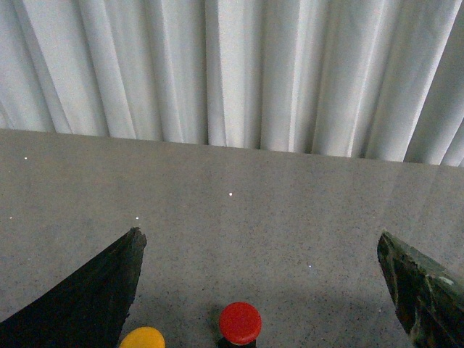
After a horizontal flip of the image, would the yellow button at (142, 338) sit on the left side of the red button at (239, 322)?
no
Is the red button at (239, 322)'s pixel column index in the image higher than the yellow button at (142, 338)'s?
yes
